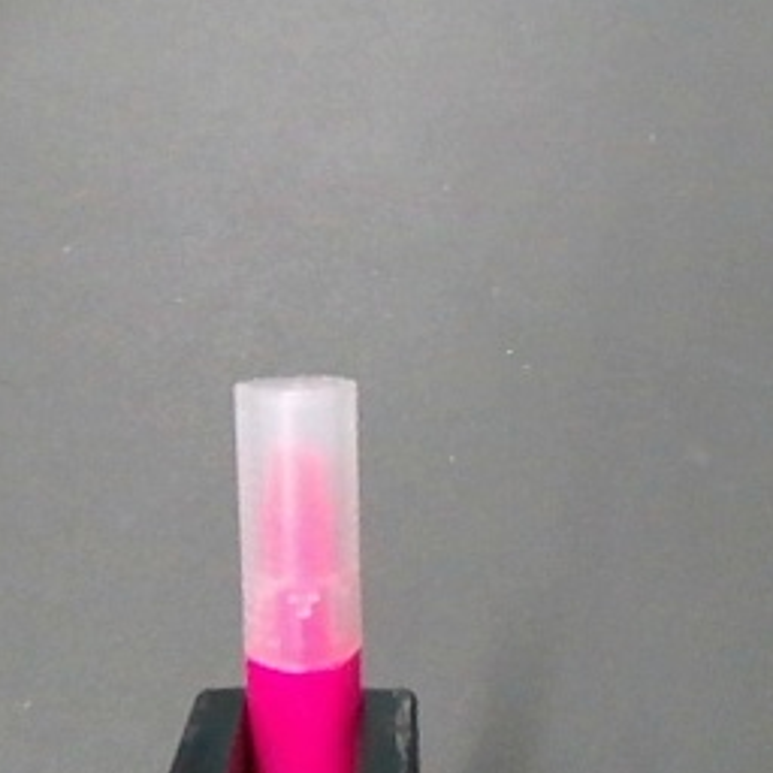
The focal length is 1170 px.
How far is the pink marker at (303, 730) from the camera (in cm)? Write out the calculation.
True size ≈ 1.4 cm
Edge pixels: (252, 732), (357, 729)
Size in pixels = √((357 - 252)² + (732 - 729)²) = 105 px
Depth = focal length × true size / size in pixels = 1170 × 1.4 / 105 = 15.6 cm
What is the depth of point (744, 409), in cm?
40.3
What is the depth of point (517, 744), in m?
0.32
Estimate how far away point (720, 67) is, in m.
0.52
